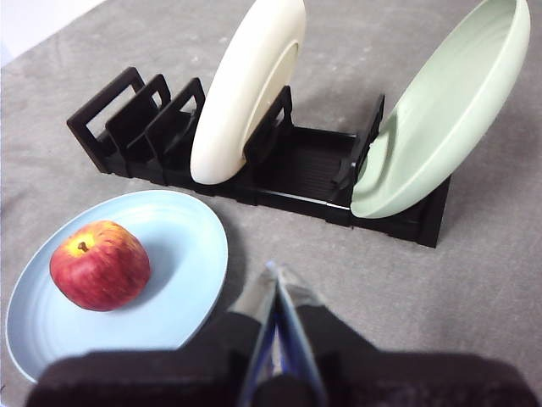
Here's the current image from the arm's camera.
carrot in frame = No.
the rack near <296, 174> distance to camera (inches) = 16
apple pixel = <100, 265>
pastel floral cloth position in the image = Pastel floral cloth not visible.
